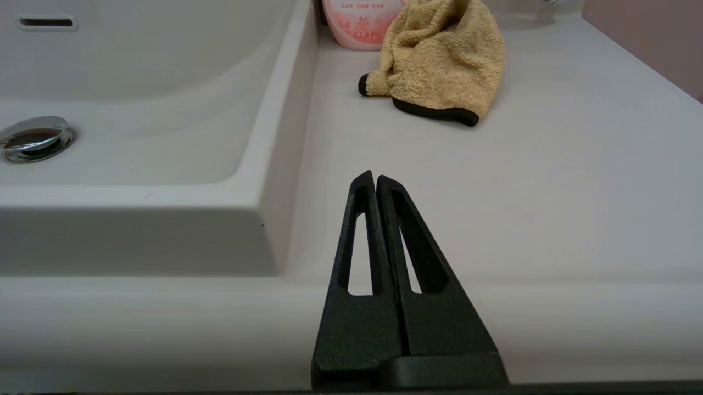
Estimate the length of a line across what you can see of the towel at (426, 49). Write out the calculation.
Real size ≈ 12.2 cm
Opposite edges: (385, 33), (500, 78)
Size in pixels = √((500 − 385)² + (78 − 33)²) = 123 px
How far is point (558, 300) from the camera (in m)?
0.186
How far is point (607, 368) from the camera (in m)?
0.175
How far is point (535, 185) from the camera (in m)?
0.254
